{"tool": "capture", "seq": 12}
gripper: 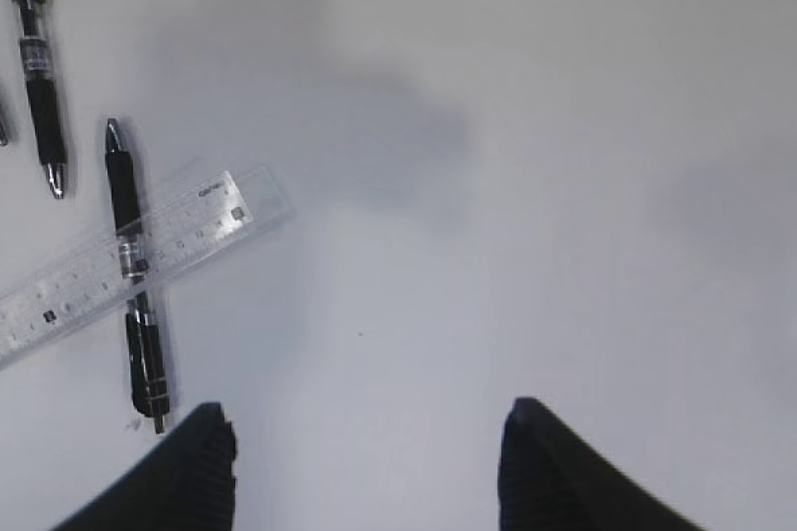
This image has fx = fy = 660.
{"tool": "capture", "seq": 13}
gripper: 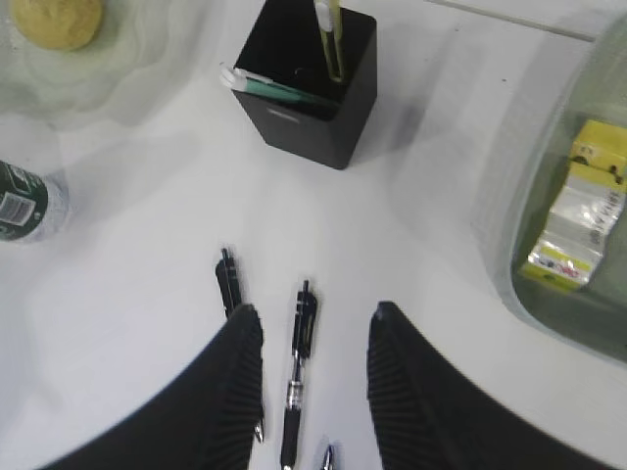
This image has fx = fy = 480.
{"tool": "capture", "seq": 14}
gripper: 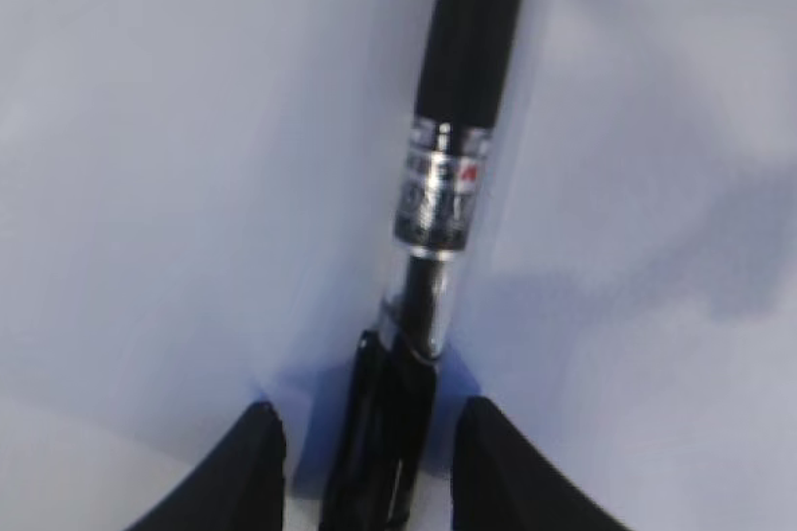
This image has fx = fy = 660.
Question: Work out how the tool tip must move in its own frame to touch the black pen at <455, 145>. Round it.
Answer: 1 inch to the right, 2 inches up and 0 inches back to reach the black pen at <455, 145>.

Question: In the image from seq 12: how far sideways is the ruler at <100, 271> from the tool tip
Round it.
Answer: About 5 inches to the left.

